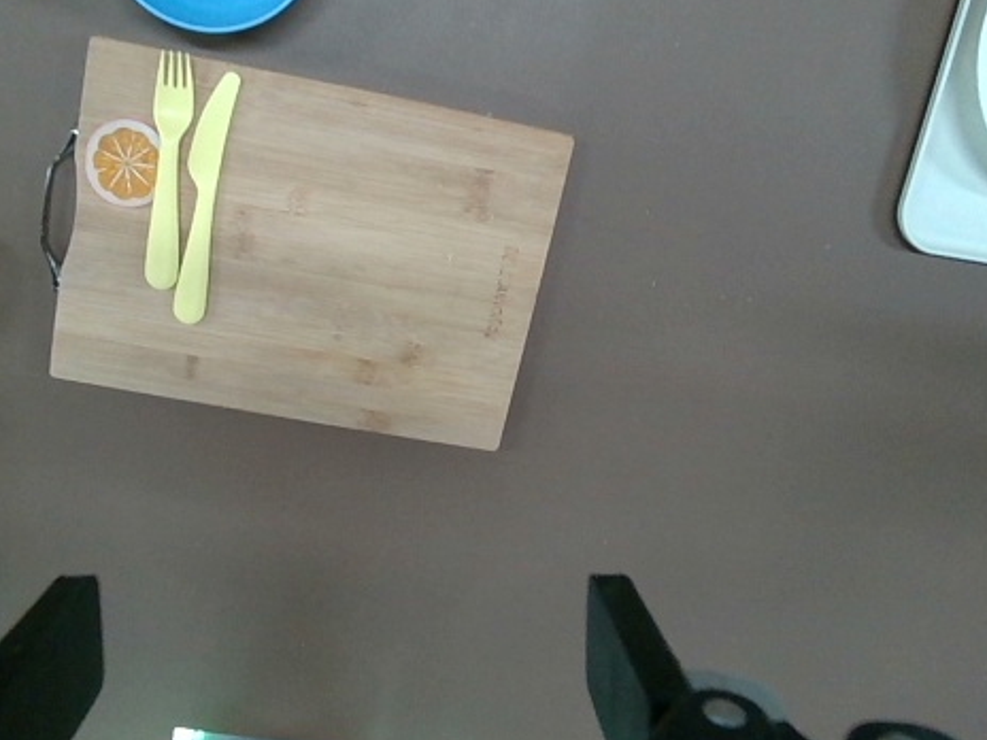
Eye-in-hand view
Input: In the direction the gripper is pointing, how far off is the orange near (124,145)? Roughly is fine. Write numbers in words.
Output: sixteen inches
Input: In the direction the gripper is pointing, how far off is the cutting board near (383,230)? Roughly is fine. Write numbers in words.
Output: seventeen inches
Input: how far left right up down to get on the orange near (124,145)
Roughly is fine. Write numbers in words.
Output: left: seven inches / up: five inches
